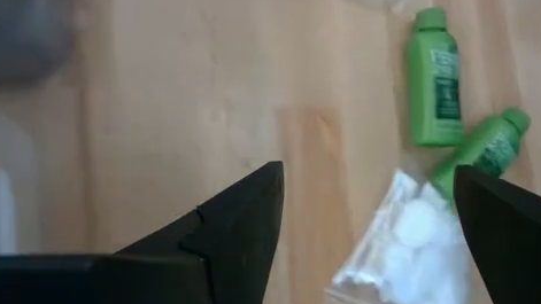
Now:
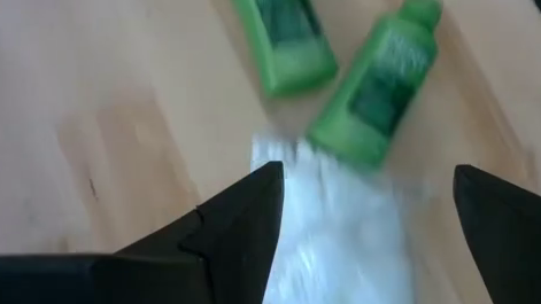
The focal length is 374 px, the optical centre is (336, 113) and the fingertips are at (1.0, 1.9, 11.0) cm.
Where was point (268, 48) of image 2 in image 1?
[430, 115]
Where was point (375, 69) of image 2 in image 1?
[486, 151]
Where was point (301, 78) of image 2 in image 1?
[443, 142]
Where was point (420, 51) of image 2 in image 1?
[511, 148]
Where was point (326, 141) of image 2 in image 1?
[444, 189]
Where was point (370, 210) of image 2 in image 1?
[455, 244]
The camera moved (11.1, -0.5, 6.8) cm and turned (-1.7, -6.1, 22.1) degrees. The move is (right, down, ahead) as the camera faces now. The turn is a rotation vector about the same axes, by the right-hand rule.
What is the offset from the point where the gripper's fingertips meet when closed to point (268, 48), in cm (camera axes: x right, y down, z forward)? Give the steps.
Match in image 1: (430, 115)
Lens distortion: small
Without the rotation = (430, 115) rotated by (1.7, 6.1, -22.1) degrees = (464, 60)
Disparity in x = 464 - 268 = 196 px
Pixels from centre = 464 - 336 = 128 px
Depth = (focal length * move right - pixels from centre * move ahead) / disparity = (374 * 11.1 - 128 * 6.8) / 196 = (4151.4 - 870.4) / 196 = 3281 / 196 = 16.7 cm
Right of the camera = (x - centre x) * depth / focal length = (268 - 336) * 16.7 / 374 = -3.0 cm
Down from the camera = (y - centre y) * depth / focal length = (48 - 113) * 16.7 / 374 = -2.9 cm
Offset = (right, down, depth) - fingertips = (-3.0, -2.9, 16.7) - (1.0, 1.9, 11.0) = (-4.0, -4.8, 5.7) cm
Between the fingers? no
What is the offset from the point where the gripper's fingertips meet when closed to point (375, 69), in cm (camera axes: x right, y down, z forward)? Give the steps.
Match in image 1: (486, 151)
Lens distortion: small
Without the rotation = (486, 151) rotated by (1.7, 6.1, -22.1) degrees = (535, 72)
Disparity in x = 535 - 375 = 160 px
Pixels from centre = 535 - 336 = 199 px
Depth = (focal length * move right - pixels from centre * move ahead) / disparity = (374 * 11.1 - 199 * 6.8) / 160 = (4151.4 - 1353.2) / 160 = 2798.2 / 160 = 17.5 cm
Right of the camera = (x - centre x) * depth / focal length = (375 - 336) * 17.5 / 374 = 1.8 cm
Down from the camera = (y - centre y) * depth / focal length = (69 - 113) * 17.5 / 374 = -2.1 cm
Offset = (right, down, depth) - fingertips = (1.8, -2.1, 17.5) - (1.0, 1.9, 11.0) = (0.8, -4.0, 6.5) cm
Between the fingers? no
